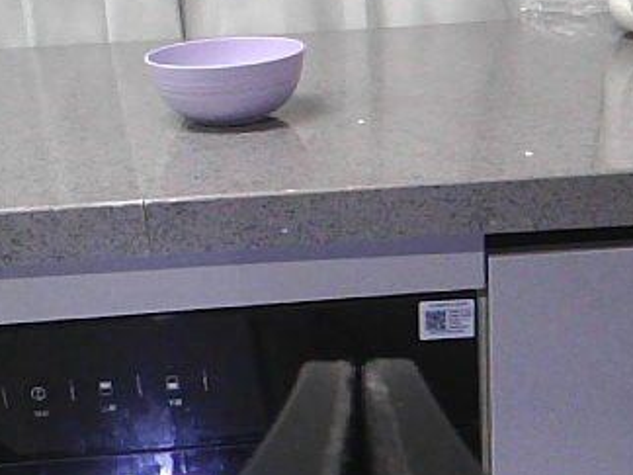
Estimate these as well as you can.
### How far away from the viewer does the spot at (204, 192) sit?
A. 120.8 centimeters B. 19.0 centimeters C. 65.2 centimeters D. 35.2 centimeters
C

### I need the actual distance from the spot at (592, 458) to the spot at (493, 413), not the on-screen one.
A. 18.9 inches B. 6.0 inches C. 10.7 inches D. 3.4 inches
D

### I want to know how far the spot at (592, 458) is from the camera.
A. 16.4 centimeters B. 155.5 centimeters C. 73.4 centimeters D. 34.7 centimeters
C

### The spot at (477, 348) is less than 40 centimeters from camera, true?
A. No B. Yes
A

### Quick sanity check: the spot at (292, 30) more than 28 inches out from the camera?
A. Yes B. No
A

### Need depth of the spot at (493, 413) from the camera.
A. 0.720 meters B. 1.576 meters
A

